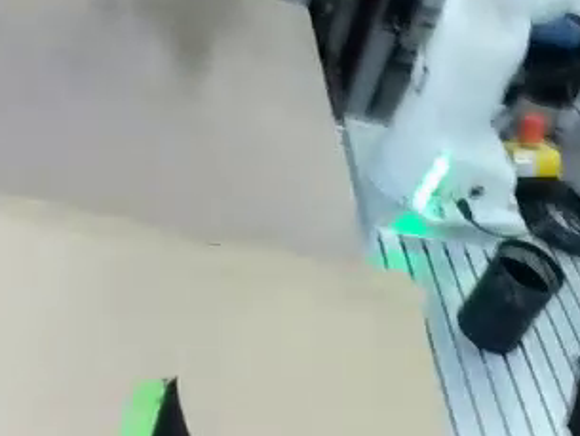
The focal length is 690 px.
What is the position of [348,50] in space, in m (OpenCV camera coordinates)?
(0.180, -0.521, 2.102)

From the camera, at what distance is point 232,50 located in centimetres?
74.5

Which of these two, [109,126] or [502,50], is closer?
[109,126]

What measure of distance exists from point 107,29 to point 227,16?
16.7 centimetres

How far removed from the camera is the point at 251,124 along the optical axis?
2.107 ft

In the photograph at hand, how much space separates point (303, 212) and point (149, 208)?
129 millimetres

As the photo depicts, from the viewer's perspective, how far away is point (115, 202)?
0.507m

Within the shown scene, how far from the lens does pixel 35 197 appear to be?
19.01 inches

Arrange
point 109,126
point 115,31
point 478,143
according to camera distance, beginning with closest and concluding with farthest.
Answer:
point 109,126 → point 115,31 → point 478,143

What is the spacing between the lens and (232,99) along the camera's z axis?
66.6 cm

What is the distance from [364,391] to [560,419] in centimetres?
39.4

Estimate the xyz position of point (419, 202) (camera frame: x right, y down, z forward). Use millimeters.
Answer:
(160, -19, 847)

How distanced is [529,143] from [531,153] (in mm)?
23

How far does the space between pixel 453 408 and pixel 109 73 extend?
467 millimetres

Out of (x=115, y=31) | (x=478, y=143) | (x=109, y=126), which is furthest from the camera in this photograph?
(x=478, y=143)

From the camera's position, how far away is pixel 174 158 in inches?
22.36

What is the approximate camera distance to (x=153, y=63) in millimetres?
673

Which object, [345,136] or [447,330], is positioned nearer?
[447,330]

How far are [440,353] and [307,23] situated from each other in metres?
0.443

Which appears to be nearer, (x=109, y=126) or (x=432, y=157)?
(x=109, y=126)

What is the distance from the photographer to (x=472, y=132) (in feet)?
2.670

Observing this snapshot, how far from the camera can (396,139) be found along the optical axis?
2.802 feet

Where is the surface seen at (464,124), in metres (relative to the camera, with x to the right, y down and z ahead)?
(0.209, -0.112, 0.805)
